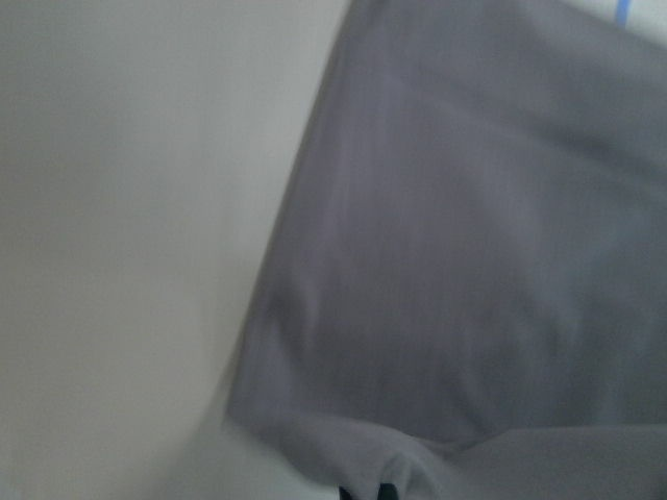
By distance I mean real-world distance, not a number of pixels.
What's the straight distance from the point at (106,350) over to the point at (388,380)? They're about 6.6 inches apart.
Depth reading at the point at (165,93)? 11.3 inches from the camera.
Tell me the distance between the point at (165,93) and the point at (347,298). I get 6.5 inches.
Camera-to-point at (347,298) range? Depth: 11.9 inches.
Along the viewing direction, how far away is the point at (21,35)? The point at (21,35) sits about 10.8 inches away.
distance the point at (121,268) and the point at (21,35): About 5.6 inches.
